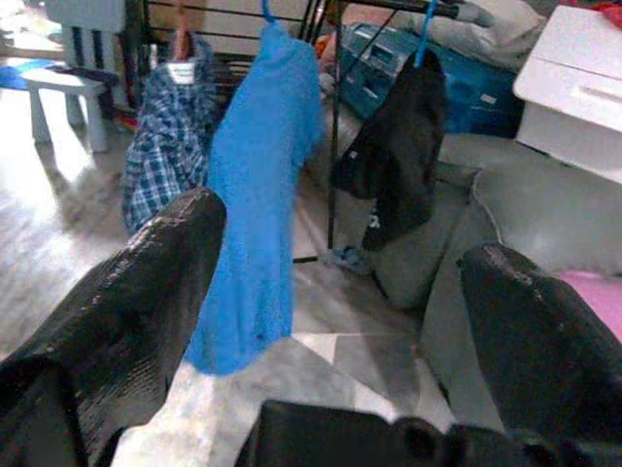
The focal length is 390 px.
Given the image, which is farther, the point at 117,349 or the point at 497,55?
the point at 497,55

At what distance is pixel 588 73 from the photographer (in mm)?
789

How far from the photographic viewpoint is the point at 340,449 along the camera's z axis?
0.172ft

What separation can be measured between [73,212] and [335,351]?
993 mm

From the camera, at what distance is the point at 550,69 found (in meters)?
0.826

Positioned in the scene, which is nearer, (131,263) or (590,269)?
(131,263)

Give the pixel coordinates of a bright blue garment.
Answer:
(260,186)

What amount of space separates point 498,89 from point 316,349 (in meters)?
0.804

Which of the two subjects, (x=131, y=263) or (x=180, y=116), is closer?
(x=131, y=263)

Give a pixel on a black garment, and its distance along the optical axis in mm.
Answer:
(398,157), 620 mm

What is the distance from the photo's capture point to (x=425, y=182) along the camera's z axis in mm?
659

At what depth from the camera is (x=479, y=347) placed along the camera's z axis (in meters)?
0.092

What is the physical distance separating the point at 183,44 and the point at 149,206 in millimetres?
223

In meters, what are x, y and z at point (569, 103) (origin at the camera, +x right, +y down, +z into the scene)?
(0.542, -0.262, 0.811)

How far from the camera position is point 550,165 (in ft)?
2.752

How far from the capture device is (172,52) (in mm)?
497

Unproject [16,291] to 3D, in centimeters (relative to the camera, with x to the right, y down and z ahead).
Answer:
(-76.6, 16.1, 103.3)

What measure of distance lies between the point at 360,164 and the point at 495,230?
29.4cm

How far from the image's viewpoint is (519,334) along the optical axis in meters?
0.077

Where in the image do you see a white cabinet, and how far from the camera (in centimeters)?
[573,79], 80.3 centimeters
